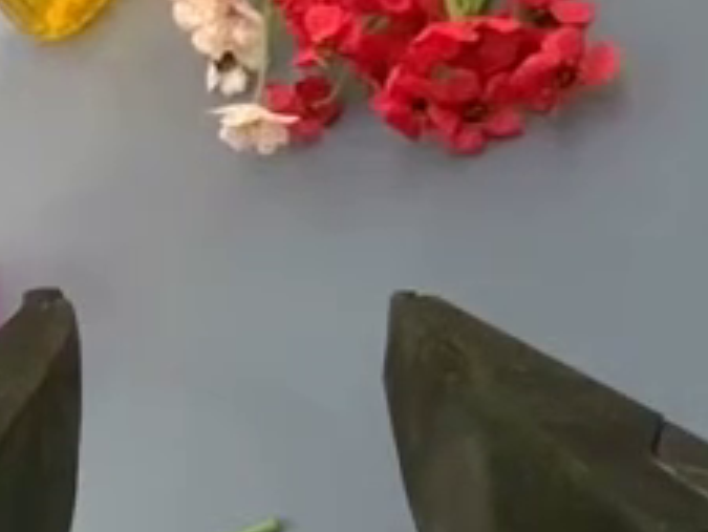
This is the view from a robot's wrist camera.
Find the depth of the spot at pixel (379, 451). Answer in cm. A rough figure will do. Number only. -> 34
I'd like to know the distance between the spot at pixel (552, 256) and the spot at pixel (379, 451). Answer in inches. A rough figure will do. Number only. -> 3
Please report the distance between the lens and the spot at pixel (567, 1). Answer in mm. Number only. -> 373
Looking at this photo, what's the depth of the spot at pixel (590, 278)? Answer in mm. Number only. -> 339
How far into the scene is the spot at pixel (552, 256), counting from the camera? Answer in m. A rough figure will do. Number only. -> 0.35
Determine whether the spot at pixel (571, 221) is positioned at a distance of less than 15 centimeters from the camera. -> No.
